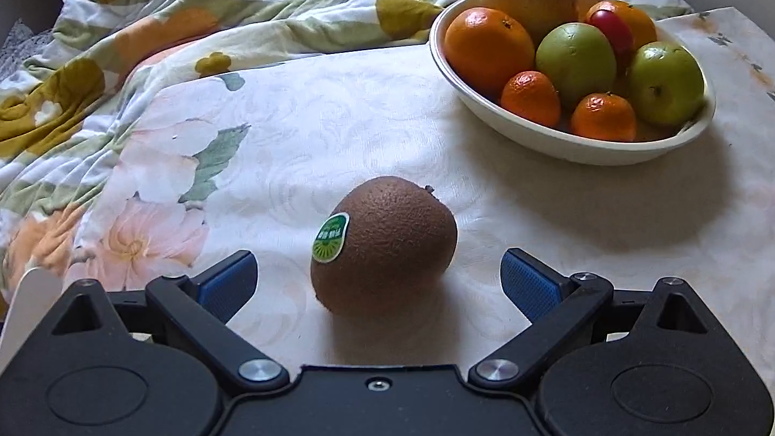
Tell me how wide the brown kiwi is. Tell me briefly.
Close to 4.0 cm.
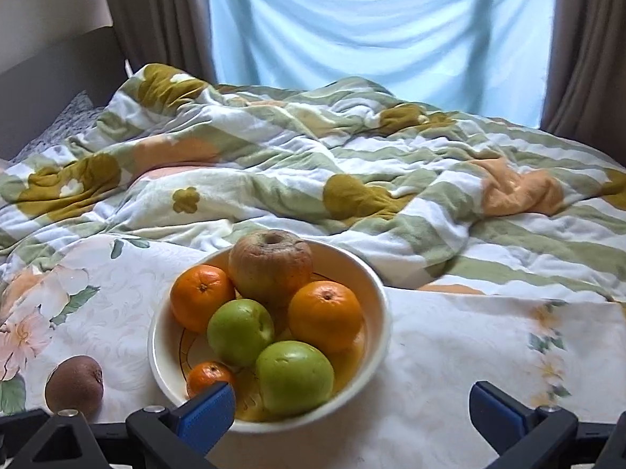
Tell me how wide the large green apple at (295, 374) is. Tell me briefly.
Close to 5.0 cm.
